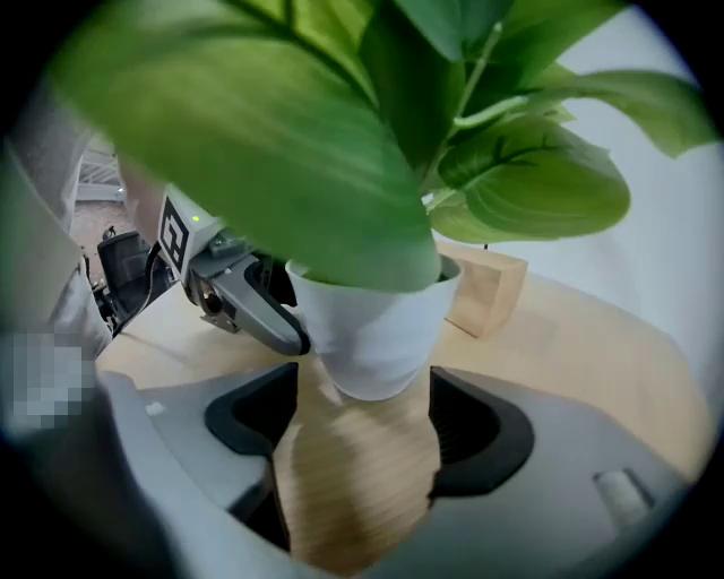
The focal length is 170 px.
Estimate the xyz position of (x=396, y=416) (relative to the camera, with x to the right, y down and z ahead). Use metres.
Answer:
(0.025, 0.098, 0.110)

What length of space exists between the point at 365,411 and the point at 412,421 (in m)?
0.036

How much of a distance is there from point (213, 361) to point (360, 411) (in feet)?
0.562

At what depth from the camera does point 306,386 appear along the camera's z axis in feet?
0.446

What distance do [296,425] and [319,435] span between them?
1.9 cm

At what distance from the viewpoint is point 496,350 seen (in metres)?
0.163

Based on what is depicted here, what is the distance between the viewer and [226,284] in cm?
9.7

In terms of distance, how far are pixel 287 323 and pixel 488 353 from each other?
0.670 ft

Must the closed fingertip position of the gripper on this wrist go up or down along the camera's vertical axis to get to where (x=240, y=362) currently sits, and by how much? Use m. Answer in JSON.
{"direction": "down", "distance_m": 0.028}

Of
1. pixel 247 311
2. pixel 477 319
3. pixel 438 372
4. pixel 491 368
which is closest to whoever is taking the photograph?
pixel 438 372

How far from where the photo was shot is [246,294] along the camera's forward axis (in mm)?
102

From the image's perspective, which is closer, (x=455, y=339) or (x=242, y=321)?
(x=242, y=321)

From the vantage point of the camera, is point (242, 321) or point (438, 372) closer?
point (438, 372)

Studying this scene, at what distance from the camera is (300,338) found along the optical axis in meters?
0.105

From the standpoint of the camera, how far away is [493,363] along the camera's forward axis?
0.481 ft

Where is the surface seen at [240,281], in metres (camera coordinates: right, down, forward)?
(-0.086, -0.004, 0.105)

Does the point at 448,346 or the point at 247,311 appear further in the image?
the point at 448,346

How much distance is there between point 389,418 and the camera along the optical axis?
109 millimetres

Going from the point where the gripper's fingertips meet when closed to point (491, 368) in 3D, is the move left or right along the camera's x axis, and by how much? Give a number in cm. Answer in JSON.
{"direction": "right", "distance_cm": 13.8}

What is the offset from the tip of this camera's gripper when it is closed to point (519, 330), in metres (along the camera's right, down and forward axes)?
(0.226, 0.008, 0.081)

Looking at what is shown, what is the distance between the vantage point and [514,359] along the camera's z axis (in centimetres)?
14.6

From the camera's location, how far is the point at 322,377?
0.480 feet

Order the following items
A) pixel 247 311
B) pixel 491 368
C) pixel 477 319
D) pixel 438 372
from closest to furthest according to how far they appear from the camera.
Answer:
pixel 438 372 → pixel 247 311 → pixel 491 368 → pixel 477 319

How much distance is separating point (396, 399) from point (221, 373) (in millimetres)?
176

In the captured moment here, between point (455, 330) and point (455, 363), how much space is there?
5.9 centimetres

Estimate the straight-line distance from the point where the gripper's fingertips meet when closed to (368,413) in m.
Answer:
0.046

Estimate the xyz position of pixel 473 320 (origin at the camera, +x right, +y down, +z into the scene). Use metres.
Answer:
(0.135, 0.041, 0.187)
